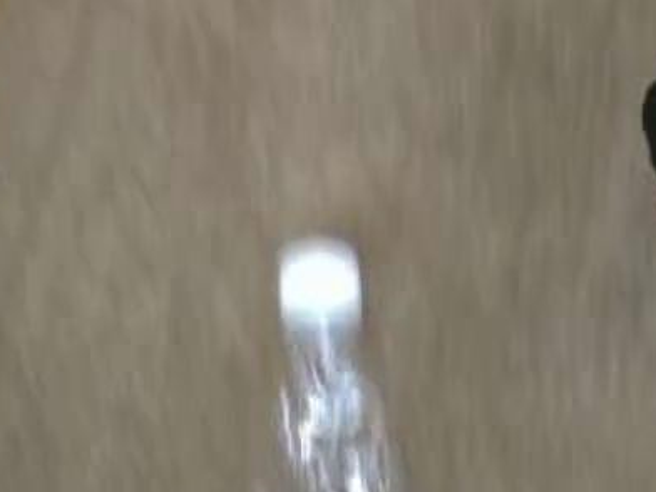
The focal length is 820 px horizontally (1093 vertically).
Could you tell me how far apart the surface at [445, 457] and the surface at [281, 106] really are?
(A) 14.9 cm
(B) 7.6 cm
A
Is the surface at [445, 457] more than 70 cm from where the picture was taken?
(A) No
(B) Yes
A
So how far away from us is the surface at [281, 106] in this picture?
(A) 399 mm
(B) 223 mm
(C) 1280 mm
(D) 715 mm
A
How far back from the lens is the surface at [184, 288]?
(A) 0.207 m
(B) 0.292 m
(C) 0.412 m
C
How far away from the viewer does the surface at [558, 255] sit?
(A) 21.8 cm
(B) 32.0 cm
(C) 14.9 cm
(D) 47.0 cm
B
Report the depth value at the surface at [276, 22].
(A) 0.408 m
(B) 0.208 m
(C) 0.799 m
A
